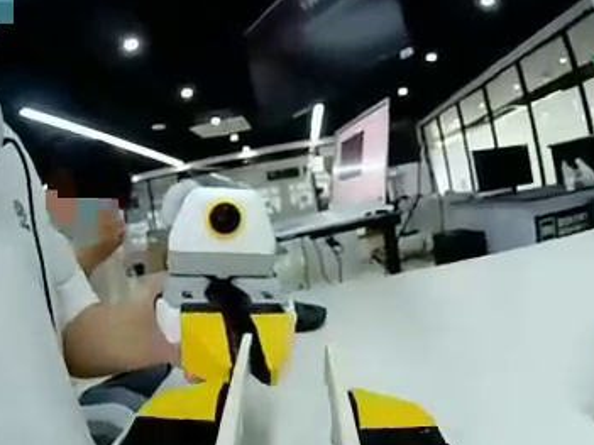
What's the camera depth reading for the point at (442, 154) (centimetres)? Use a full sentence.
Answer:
The image puts the point at (442, 154) at a depth of 583.3 centimetres.
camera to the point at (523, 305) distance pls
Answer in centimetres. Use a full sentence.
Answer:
The distance between the camera and the point at (523, 305) comes out to 38.4 centimetres.
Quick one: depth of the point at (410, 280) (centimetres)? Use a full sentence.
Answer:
Relative to the camera, the point at (410, 280) sits at a depth of 64.1 centimetres.
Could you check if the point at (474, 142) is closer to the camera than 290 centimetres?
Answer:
no
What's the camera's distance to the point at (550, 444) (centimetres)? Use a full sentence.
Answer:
Along the camera's viewing axis, the point at (550, 444) is 14.6 centimetres out.
